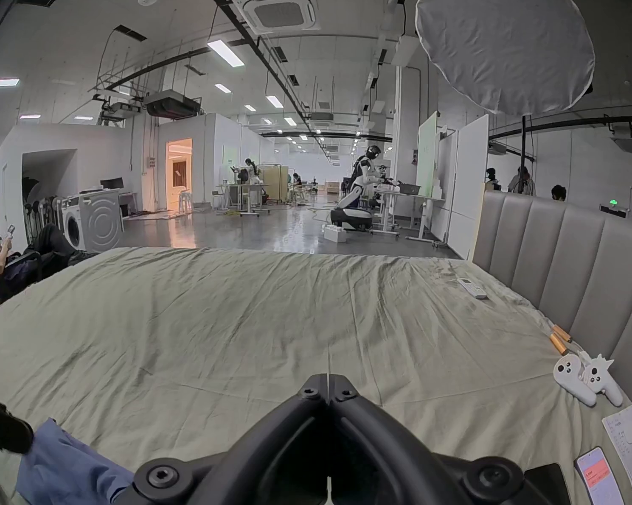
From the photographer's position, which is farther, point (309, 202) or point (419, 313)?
point (309, 202)

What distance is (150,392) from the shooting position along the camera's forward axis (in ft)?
0.92

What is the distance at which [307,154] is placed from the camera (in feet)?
23.45

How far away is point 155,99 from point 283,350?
7587 mm

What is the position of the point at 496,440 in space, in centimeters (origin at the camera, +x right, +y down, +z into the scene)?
(25.1, 25.8, 19.8)

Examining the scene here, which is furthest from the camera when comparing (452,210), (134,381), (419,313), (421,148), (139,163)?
(139,163)

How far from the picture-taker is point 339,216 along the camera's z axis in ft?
13.19

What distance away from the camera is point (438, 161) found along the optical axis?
3687 millimetres

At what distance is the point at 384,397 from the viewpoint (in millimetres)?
313

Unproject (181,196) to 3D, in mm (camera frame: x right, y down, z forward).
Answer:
(-3683, -1596, 5878)

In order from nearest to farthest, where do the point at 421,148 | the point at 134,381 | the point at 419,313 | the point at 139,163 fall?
the point at 134,381 < the point at 419,313 < the point at 421,148 < the point at 139,163

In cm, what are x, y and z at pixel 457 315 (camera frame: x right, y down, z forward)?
(36.9, 15.9, 54.3)

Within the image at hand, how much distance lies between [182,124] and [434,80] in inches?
286.64

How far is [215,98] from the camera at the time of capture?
20.757 ft

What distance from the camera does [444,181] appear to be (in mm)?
3429

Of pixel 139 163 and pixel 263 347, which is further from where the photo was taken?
pixel 139 163

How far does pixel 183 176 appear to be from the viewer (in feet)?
22.29

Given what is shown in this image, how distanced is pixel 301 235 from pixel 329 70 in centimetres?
573.3

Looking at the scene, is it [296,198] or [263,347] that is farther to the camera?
[296,198]

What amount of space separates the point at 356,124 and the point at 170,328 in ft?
26.31

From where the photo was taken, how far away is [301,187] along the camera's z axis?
23.127 ft

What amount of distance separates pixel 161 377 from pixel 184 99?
7752mm

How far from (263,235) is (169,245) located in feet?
4.92
